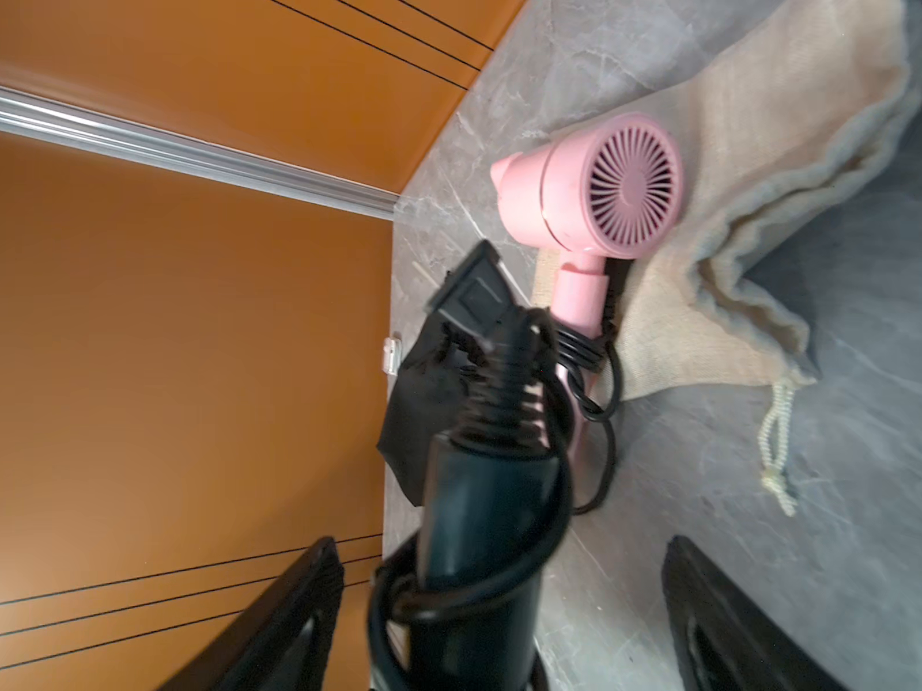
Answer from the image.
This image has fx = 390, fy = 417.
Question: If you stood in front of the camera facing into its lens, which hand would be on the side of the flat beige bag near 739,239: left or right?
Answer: left

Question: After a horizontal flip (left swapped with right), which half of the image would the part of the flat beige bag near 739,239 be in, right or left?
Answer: left

